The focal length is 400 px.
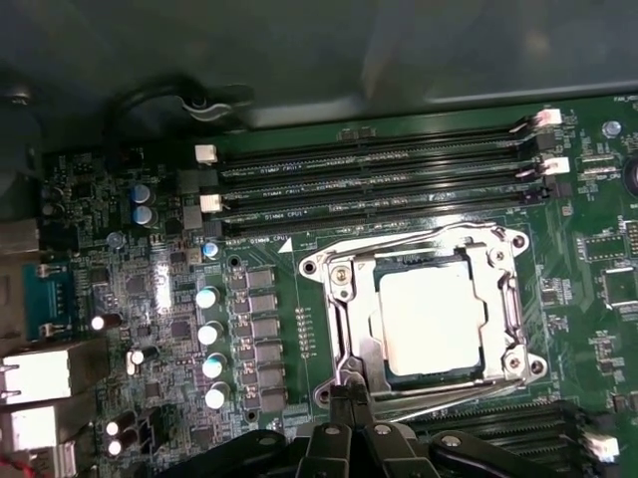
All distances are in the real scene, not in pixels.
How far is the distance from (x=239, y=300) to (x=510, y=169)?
0.13m

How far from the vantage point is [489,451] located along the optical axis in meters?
0.10

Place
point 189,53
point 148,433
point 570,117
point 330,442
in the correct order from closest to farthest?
point 330,442
point 189,53
point 148,433
point 570,117

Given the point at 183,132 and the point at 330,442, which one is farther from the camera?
the point at 183,132

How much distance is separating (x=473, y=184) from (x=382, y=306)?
2.66 inches

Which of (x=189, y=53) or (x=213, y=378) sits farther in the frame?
(x=213, y=378)

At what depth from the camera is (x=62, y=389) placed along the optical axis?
0.14 meters

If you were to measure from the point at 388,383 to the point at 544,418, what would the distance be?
7.0 centimetres

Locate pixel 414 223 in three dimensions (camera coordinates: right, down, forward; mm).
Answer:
(41, -9, 173)

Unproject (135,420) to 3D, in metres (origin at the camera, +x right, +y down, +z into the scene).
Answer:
(-0.077, 0.074, 0.162)

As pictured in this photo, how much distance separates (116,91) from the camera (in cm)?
13.3

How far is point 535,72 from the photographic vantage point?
15.5 cm

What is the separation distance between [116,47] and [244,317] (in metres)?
0.11

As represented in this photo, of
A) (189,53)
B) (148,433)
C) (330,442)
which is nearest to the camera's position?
(330,442)

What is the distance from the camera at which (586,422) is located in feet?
0.52

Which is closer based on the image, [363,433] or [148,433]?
[363,433]

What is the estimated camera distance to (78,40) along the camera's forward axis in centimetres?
10.5

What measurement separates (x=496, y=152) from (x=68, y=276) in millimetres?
194

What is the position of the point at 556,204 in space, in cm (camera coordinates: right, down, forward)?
(10.8, -1.8, 17.7)

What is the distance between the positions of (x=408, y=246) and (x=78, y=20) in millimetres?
135

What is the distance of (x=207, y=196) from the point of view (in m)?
0.15

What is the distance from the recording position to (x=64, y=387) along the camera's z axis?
0.14 metres

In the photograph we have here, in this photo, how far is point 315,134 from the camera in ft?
0.57
